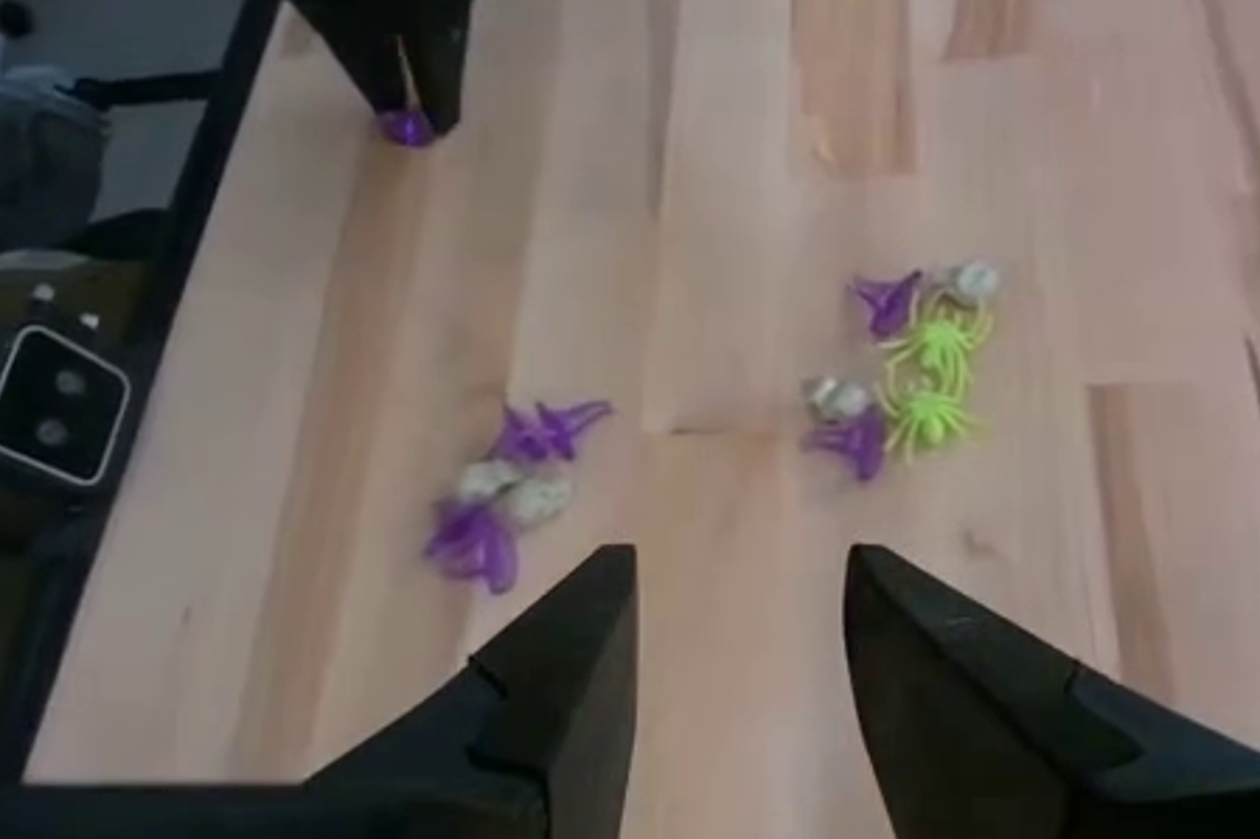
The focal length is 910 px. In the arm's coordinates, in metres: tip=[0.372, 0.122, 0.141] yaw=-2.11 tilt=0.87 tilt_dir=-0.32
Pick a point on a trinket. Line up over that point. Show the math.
Trinket: pixel (405, 127)
Spot straight below the gripper: (858, 766)
Offset right in the picture ≈ -0.151 m
Offset up in the picture ≈ 0.238 m
Picture right, in the arm's axes = (cos(yaw), sin(yaw)) = (cos(-2.11), sin(-2.11)) = (-0.513, -0.858)
Picture up, in the arm's axes = (-sin(yaw), cos(yaw)) = (0.858, -0.513)
Move = offset right × picture right + offset up × picture up = -0.151 × (-0.513, -0.858) + 0.238 × (0.858, -0.513) = (0.282, 0.007) m
New position = tip + move = (0.372, 0.122) + (0.282, 0.007) = (0.654, 0.129) m
Length of the move = √(0.282² + 0.007²) = 0.282 m
Lined up to begin with (within 0.02 m)? 0.282 ≥ 0.02, so no
